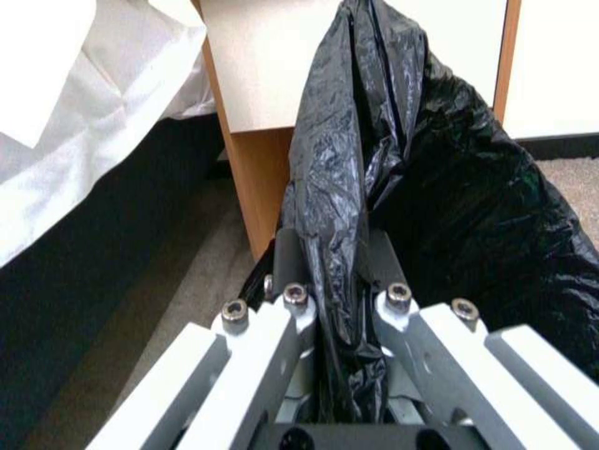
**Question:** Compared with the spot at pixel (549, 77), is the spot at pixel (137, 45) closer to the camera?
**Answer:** yes

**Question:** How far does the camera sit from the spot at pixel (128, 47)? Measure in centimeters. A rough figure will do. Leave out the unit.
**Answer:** 29

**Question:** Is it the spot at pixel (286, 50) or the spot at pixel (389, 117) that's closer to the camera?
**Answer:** spot at pixel (389, 117)

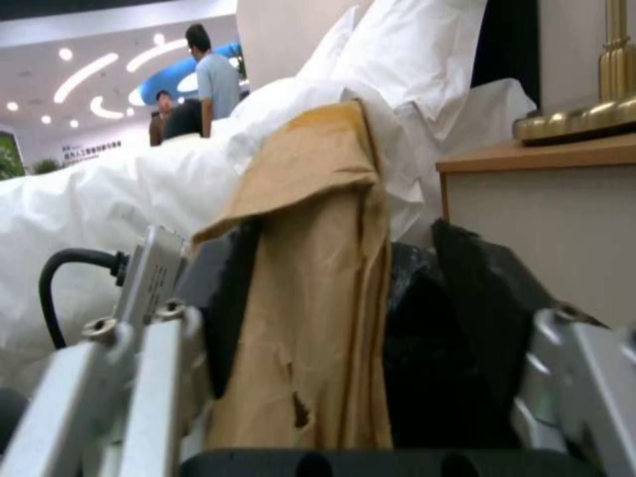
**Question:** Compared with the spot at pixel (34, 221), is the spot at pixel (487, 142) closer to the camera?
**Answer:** no

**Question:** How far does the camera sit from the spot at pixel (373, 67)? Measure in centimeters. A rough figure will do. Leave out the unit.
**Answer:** 77

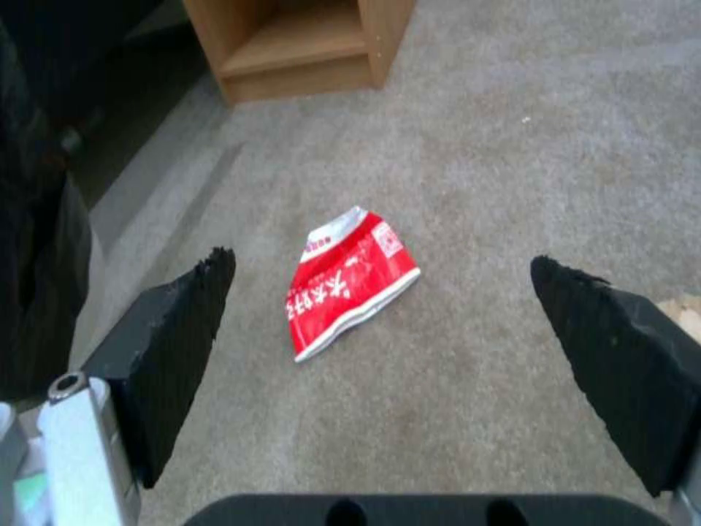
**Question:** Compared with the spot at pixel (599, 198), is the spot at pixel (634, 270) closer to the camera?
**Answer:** yes

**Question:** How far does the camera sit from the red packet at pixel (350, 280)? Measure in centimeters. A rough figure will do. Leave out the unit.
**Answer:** 42

